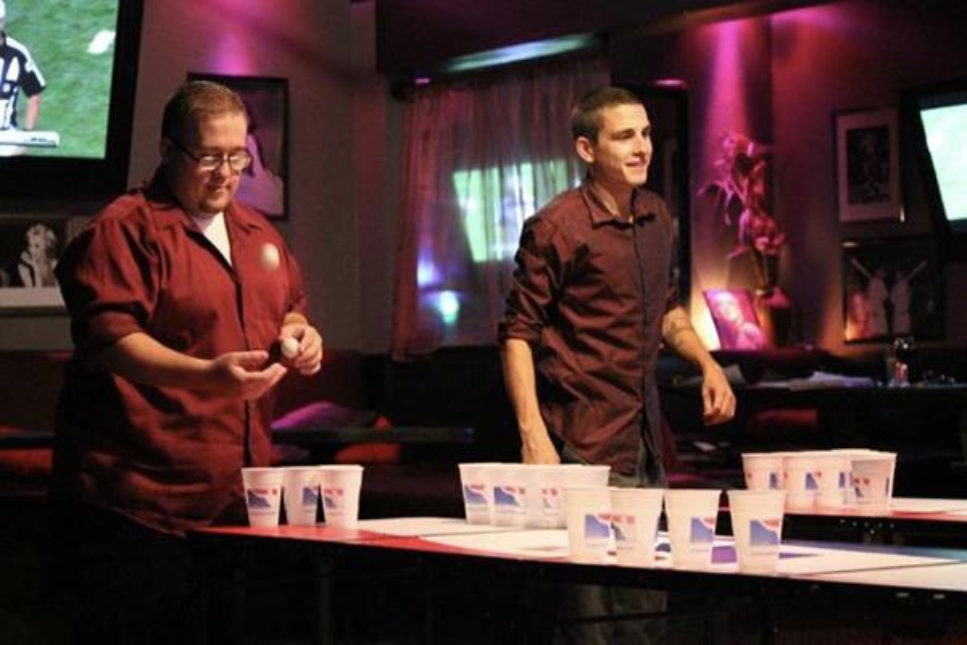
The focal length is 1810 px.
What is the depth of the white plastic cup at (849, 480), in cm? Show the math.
Edge pixels: (851, 448), (851, 505)
Real span: about 12.0 cm
Span in pixels = 505 - 448 = 57 px
Distance from the camera = focal length * real span / span in pixels = 1810 * 12.0 / 57 = 381.1 cm
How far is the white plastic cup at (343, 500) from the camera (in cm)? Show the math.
Edge pixels: (341, 464), (341, 528)
Real span: about 13.2 cm
Span in pixels = 528 - 464 = 64 px
Distance from the camera = focal length * real span / span in pixels = 1810 * 13.2 / 64 = 373.3 cm
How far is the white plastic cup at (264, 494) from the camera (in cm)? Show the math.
Edge pixels: (262, 467), (262, 528)
Real span: about 12.4 cm
Span in pixels = 528 - 467 = 61 px
Distance from the camera = focal length * real span / span in pixels = 1810 * 12.4 / 61 = 367.9 cm
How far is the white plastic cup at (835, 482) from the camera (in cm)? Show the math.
Edge pixels: (832, 451), (832, 508)
Real span: about 12.0 cm
Span in pixels = 508 - 451 = 57 px
Distance from the camera = focal length * real span / span in pixels = 1810 * 12.0 / 57 = 381.1 cm
